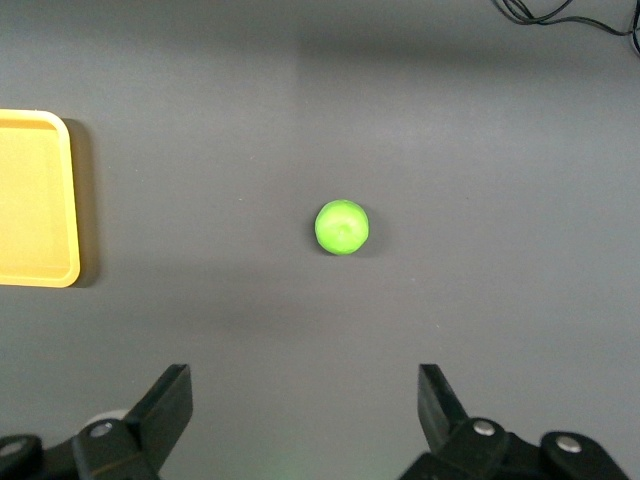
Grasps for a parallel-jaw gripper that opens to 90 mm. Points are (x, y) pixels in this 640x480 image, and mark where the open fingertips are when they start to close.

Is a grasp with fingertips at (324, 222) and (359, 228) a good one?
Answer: No

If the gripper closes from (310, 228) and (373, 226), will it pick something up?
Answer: Yes

